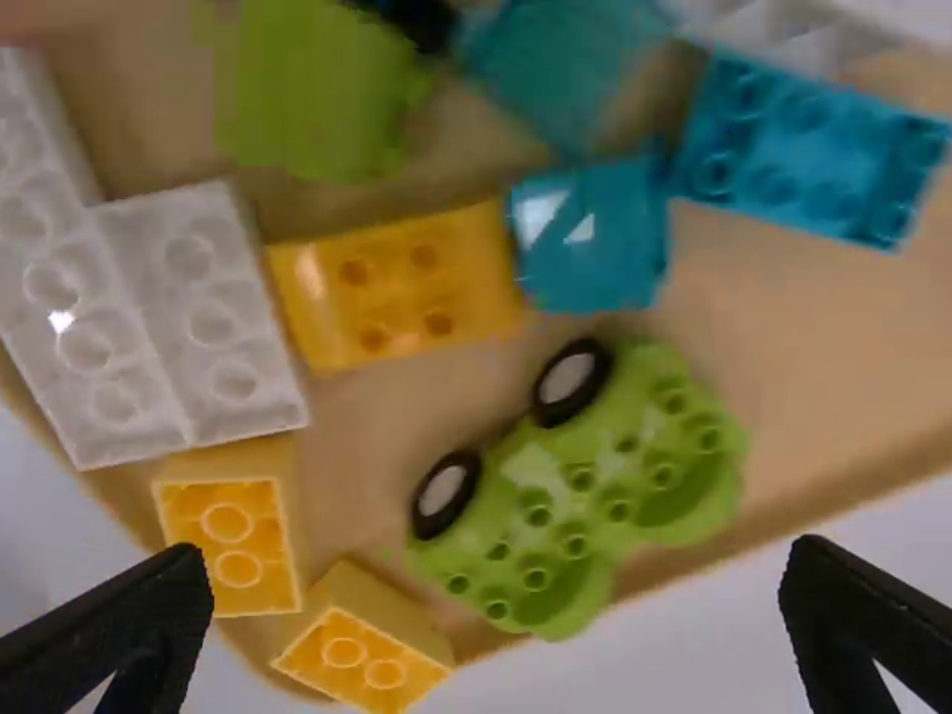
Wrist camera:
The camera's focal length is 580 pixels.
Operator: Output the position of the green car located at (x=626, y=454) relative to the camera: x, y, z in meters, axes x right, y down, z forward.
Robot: (0.039, 0.026, 0.164)
